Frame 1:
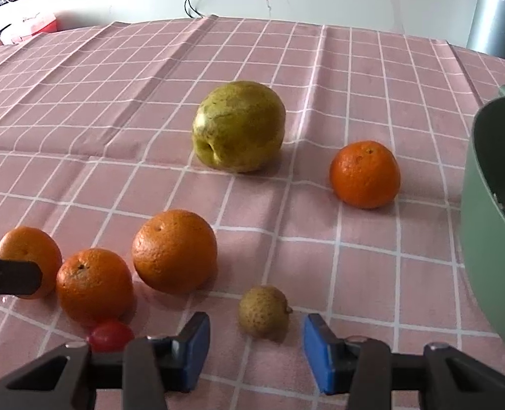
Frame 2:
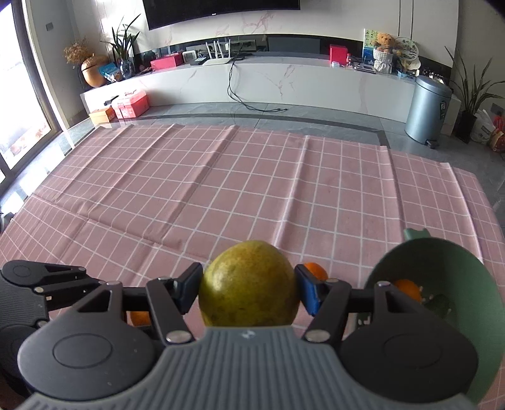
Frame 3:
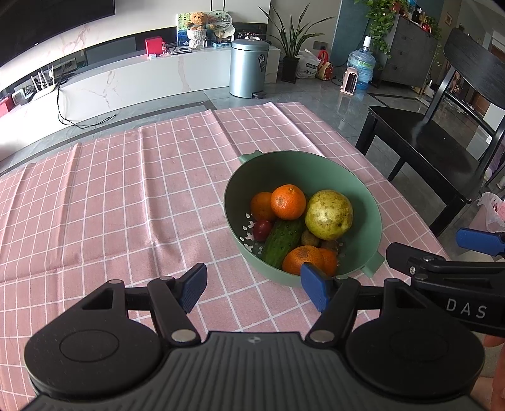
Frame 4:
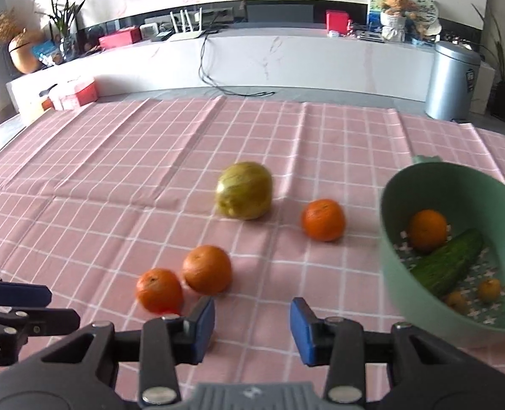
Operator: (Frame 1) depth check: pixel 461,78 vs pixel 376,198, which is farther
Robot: Pixel 461,78
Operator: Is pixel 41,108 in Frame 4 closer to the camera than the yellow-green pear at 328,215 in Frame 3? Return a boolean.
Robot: False
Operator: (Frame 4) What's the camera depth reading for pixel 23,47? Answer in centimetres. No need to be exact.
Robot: About 167 centimetres
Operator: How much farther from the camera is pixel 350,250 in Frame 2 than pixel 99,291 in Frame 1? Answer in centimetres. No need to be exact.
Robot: 12 centimetres
